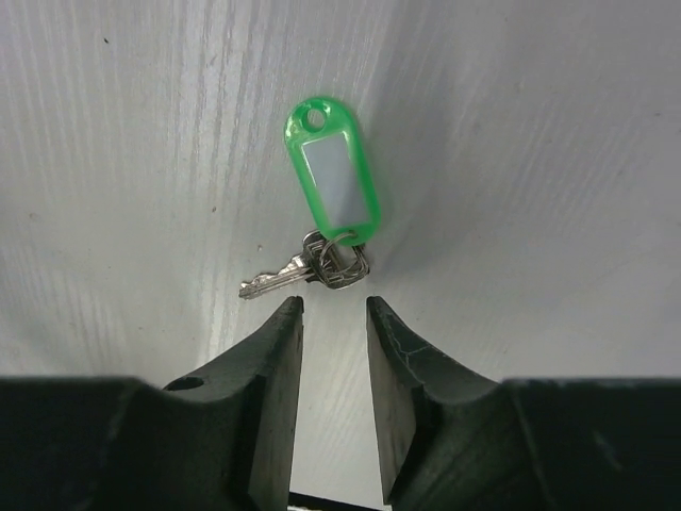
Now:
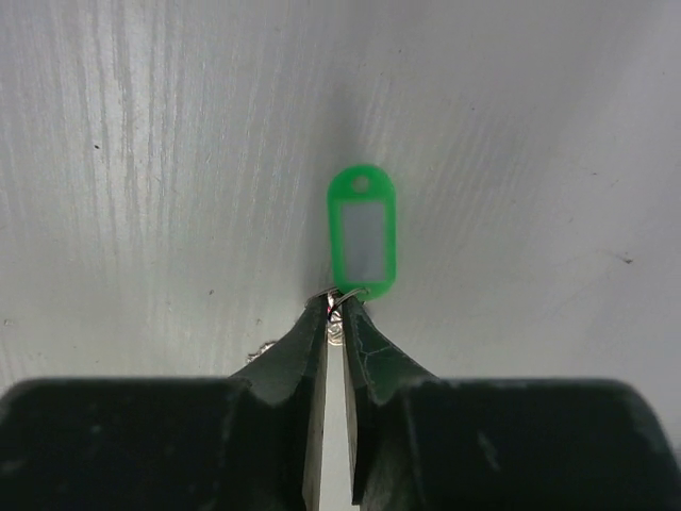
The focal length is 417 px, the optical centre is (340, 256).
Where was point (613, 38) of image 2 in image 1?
out of view
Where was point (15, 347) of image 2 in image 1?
[40, 242]
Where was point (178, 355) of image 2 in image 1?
[182, 271]
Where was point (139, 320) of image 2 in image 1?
[146, 231]
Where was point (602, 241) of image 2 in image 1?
[660, 203]
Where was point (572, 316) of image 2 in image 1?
[613, 293]
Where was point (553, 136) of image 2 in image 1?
[606, 62]
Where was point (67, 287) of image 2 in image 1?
[82, 188]
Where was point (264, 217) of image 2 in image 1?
[267, 133]
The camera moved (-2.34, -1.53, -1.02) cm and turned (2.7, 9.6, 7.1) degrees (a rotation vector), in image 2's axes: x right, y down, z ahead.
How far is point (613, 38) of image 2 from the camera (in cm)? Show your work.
In image 1: out of view, so can't triangulate
Depth: about 12.0 cm
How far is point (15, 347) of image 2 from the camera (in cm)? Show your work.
In image 1: (40, 242)
Lens distortion: small
Corrected for the turn = (40, 242) rotated by (-2.7, -9.6, -7.1) degrees = (-80, 309)
Disparity in x = -80 - 15 = -95 px
Pixels from centre = -80 - 340 = -420 px
Depth = (focal length * move right - pixels from centre * move ahead) / disparity = (417 * (-2.34) - (-420) * (-1.02)) / (-95) = (-975.78 - 428.4) / (-95) = -1404.18 / (-95) = 14.8 cm
